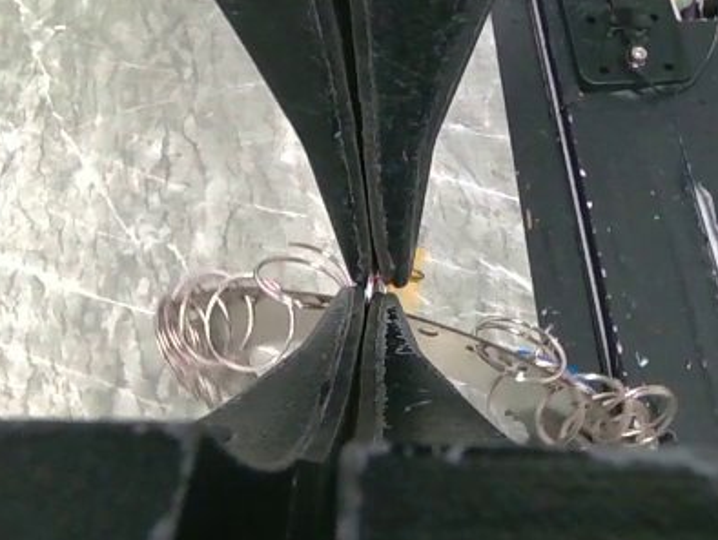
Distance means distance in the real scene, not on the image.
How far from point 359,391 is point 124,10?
0.44 m

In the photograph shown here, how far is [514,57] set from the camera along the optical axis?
0.44m

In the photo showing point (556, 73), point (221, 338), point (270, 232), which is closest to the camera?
point (221, 338)

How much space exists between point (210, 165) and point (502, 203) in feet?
0.55

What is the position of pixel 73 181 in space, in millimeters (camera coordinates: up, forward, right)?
(51, 413, -162)

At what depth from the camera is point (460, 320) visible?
0.37 m

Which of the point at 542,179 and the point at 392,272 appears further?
the point at 542,179

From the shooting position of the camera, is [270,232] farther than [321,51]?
Yes

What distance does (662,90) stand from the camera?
0.41m

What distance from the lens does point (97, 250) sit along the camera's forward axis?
395 mm

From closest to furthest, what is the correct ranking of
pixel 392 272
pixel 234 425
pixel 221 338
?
pixel 234 425 < pixel 392 272 < pixel 221 338

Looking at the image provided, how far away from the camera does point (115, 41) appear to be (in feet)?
1.49

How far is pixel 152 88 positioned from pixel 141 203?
3.17 inches

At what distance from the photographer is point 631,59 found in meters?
0.42

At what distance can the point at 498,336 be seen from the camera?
36.3 cm

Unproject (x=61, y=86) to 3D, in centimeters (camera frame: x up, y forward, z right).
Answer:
(11.3, 44.2, -18.3)

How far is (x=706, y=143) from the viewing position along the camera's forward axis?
0.40 metres

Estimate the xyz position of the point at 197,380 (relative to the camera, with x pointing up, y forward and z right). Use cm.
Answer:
(-5.4, 35.9, -7.9)

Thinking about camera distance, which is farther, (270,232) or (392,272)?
(270,232)

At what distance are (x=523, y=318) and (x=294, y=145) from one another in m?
0.16

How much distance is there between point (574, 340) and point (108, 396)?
0.769ft

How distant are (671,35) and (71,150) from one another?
1.212 ft

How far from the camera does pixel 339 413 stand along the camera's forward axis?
86 millimetres
